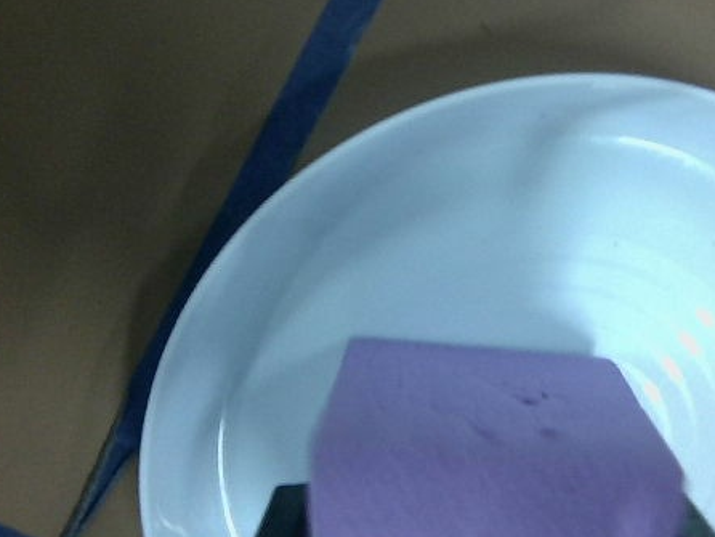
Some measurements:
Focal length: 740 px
Query: How do pixel 337,500 and pixel 598,246 compare, which is closer to the camera?
Result: pixel 337,500
Query: Any idea how far pixel 518,311 is from pixel 507,508? (in m)
Result: 0.062
Query: Tell me the distance from the viewpoint to pixel 258,106. (in m)
Result: 0.174
